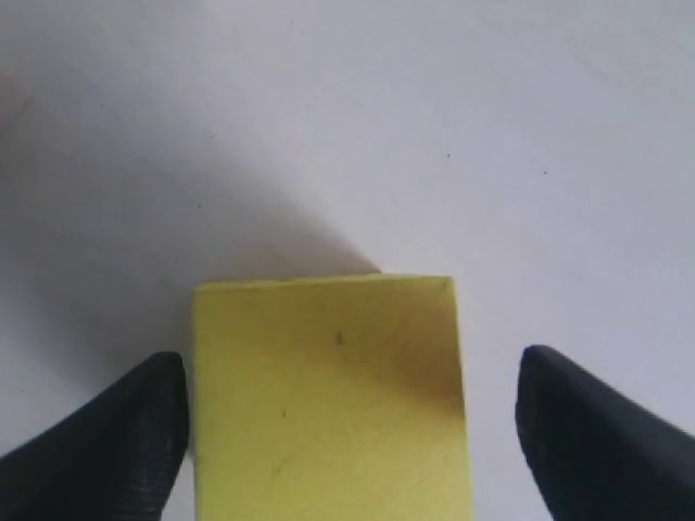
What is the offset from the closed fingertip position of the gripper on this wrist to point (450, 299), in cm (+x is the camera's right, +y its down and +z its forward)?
(2.2, -2.0, 0.1)

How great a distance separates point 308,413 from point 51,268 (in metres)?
0.10

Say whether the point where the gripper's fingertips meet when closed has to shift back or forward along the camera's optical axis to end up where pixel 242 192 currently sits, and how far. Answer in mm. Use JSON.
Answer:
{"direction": "forward", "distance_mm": 53}

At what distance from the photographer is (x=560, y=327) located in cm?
19.2

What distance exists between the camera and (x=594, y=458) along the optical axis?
0.09 meters

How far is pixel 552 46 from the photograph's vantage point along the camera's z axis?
0.656 ft

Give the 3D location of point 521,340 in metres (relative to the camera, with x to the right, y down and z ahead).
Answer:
(0.062, 0.035, 0.189)

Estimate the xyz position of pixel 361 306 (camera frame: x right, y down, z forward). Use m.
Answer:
(0.003, 0.015, 0.117)

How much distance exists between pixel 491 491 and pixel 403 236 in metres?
0.09

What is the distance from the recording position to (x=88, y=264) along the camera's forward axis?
0.535 feet

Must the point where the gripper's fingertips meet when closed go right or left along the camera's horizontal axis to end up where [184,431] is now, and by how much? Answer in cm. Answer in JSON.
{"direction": "left", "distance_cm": 3.7}

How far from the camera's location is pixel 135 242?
0.17 meters

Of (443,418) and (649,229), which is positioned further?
(649,229)

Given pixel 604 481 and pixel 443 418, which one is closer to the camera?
pixel 604 481

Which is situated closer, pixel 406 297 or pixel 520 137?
pixel 406 297

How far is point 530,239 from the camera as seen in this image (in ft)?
0.63

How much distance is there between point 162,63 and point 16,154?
2.02 inches

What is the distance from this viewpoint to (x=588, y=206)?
0.20 metres

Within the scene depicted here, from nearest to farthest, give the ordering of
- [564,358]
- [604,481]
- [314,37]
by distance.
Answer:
[604,481] < [564,358] < [314,37]

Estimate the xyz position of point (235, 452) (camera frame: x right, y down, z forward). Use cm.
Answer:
(-2.3, 4.3, 10.9)

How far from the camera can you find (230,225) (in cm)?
17.2

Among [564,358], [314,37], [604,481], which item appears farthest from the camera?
[314,37]

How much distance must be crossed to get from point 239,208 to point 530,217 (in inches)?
4.04

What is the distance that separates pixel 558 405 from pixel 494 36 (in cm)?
14.3

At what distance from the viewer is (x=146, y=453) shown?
0.322 ft

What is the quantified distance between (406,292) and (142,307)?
89 mm

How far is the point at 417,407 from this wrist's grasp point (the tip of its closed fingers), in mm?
15
